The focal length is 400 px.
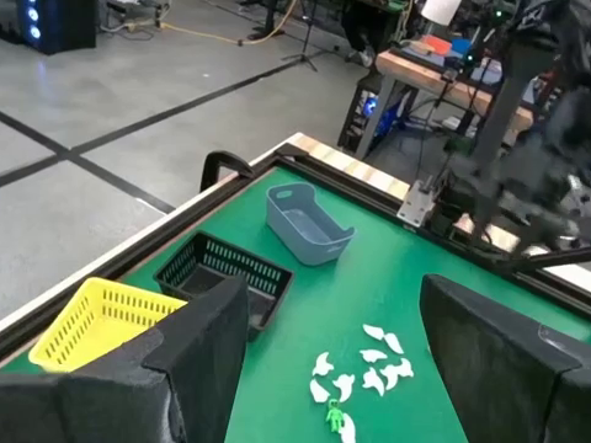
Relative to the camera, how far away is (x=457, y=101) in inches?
76.06

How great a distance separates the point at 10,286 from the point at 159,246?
1118 millimetres

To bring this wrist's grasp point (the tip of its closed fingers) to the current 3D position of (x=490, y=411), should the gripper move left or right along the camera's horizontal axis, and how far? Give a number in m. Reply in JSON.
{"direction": "right", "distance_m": 0.026}

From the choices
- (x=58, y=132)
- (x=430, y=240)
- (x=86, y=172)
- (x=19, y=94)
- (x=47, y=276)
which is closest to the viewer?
(x=430, y=240)

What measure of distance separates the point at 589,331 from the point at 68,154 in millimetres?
2227

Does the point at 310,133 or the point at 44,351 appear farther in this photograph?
the point at 310,133

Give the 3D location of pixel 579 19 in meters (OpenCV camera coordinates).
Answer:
(0.303, -0.216, 0.421)

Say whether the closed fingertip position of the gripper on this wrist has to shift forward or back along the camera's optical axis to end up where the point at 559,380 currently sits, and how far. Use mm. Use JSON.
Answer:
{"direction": "back", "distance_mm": 53}

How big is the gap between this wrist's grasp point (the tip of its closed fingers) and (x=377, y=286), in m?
0.576

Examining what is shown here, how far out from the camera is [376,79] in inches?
115.45

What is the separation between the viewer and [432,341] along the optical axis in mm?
97

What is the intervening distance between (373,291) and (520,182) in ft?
0.966

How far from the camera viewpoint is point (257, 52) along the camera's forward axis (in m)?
4.189

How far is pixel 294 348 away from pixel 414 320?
213 mm

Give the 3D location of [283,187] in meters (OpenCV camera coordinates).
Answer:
(-0.021, -0.061, 0.723)

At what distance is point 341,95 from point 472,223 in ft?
10.574

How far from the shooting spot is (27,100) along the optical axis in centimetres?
233.6

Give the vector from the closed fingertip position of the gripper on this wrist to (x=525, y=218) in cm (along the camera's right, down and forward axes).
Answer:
(23.9, -2.3, 32.1)

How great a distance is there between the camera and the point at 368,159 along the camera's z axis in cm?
266.7

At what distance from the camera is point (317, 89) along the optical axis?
12.475ft

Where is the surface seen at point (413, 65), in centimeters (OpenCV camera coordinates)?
(59.5, -78.9, 201.4)

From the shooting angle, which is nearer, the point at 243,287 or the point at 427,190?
the point at 243,287

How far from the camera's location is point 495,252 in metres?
0.803

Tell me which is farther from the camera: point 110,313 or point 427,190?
point 427,190

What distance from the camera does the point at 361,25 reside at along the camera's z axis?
170.99 inches

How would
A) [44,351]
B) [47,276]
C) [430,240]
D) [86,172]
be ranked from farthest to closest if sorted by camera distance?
[86,172] → [47,276] → [430,240] → [44,351]
